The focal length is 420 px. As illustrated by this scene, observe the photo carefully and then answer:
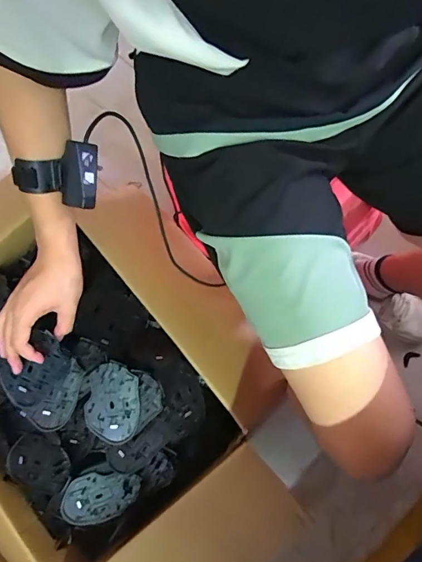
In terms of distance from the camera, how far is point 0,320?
518 millimetres

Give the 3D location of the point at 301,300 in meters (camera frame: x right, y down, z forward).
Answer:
(0.091, 0.020, 0.423)

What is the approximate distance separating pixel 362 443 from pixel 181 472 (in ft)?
1.01

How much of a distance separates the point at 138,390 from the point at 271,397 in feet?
0.72

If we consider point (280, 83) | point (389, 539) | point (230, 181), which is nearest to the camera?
point (280, 83)

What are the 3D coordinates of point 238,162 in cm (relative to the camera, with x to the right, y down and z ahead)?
(2.9, -12.6, 44.5)

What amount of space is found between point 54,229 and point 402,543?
0.97 metres

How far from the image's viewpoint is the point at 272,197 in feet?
1.42

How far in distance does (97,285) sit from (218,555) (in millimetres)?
477

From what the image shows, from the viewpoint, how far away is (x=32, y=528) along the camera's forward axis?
64.1cm

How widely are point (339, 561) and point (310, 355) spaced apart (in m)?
0.76

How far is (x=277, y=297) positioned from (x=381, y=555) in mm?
814

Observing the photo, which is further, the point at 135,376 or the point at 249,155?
the point at 135,376

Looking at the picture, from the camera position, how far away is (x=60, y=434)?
0.61 m

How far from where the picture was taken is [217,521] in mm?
696

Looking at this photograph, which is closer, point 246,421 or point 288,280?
point 288,280

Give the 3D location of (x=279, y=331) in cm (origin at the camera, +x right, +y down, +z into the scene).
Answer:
(7.0, 5.1, 42.7)

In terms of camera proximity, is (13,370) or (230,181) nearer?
(230,181)

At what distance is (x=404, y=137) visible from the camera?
48.2cm

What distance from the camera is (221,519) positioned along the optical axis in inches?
27.30

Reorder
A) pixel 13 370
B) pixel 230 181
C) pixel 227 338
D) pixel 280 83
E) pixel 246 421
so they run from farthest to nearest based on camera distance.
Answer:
pixel 227 338, pixel 246 421, pixel 13 370, pixel 230 181, pixel 280 83

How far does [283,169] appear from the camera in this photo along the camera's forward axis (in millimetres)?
437

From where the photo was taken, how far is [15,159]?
451mm
